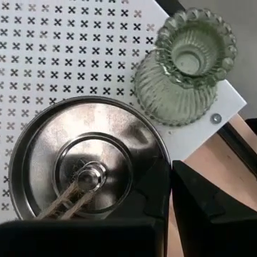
<question>The surface at (x=236, y=146) and the silvery tin holder @ (x=90, y=171): which is further from the camera?</question>
<answer>surface at (x=236, y=146)</answer>
<question>Is the separation between the surface at (x=188, y=128) and the camera under 40 centimetres?</question>
<answer>Yes.</answer>
<question>Any idea how far the surface at (x=236, y=146) is from the silvery tin holder @ (x=90, y=171) in centimeters? Leave out the unit.</question>
<answer>28.3</answer>
<question>Is the gap between the camera and the surface at (x=121, y=79) smaller than 10 centimetres?</question>
<answer>No.</answer>
